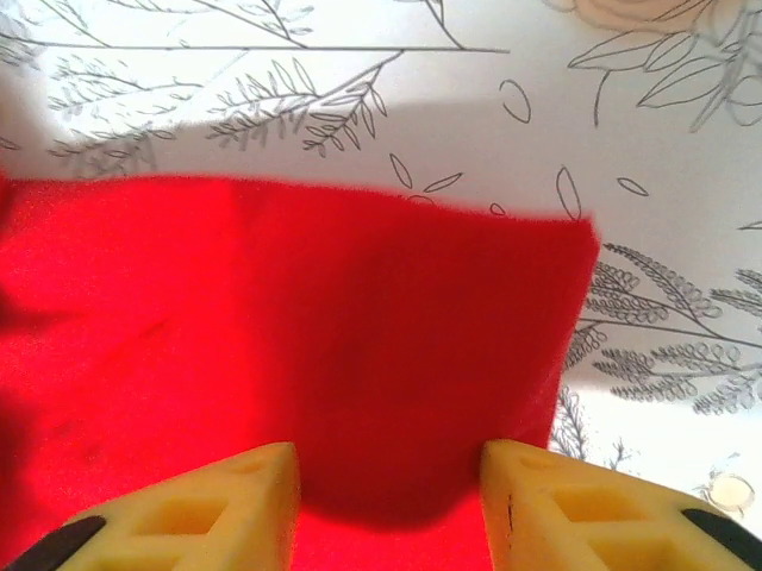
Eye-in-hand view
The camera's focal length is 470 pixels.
(1) How far in front of the tool tip does the red cloth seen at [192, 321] sit along the gripper's axis, ignoring sideways offset? [centimetres]
Solution: 3.8
(2) Vertical misalignment, gripper frame, to the red cloth: how much and which way? [centimetres]
Solution: 1.1 up
(3) Could you tell me how far to the left or right the red cloth is from the fingers? [centimetres]
Solution: 5.2 left
